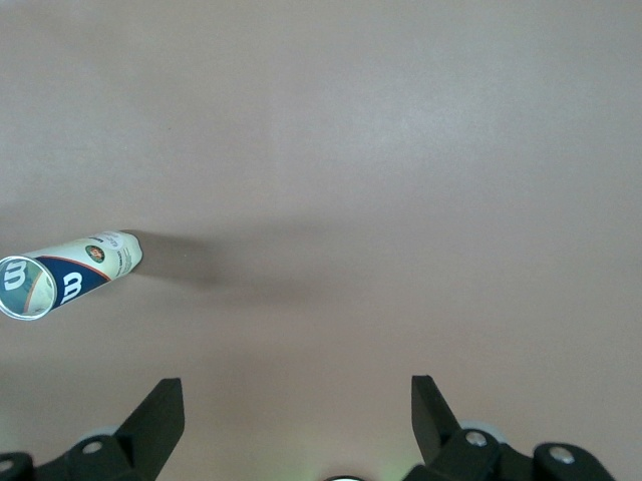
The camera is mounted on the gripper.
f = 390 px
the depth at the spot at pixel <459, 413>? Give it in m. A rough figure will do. 0.66 metres
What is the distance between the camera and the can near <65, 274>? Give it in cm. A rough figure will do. 45 centimetres
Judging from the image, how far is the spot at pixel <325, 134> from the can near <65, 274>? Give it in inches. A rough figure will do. 15 inches
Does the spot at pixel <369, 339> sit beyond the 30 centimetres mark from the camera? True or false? true
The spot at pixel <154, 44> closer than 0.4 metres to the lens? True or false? false
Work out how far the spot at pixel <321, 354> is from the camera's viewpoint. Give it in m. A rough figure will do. 0.65 metres
